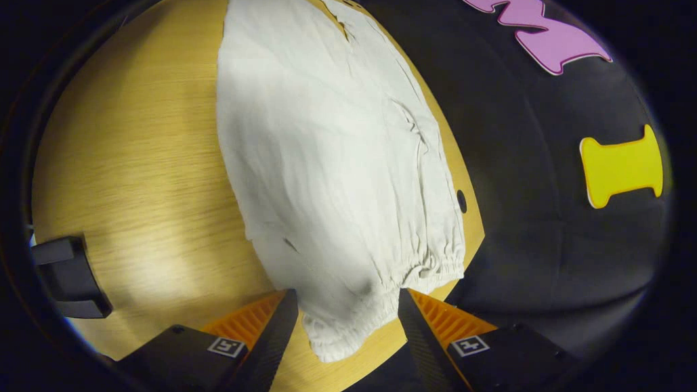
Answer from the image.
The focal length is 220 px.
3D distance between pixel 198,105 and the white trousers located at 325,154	11.4 centimetres
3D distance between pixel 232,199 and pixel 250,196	1.2 centimetres
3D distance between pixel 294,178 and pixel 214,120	7.9 centimetres
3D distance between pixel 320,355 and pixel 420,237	17.6 centimetres
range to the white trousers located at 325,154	17.8 centimetres
